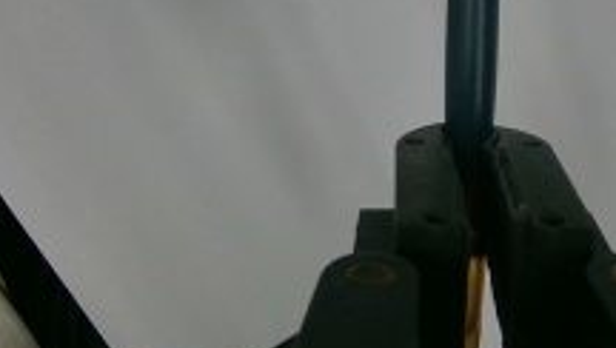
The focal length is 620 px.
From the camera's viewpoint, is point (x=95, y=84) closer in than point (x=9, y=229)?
Yes.
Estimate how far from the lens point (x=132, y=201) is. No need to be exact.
198mm.
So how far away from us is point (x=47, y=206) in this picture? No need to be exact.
204mm.
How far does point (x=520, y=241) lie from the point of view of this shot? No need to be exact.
72mm.
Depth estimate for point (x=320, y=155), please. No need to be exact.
182mm.
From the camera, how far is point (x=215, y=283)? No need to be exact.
203mm.
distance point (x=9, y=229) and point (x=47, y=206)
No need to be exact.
83mm.
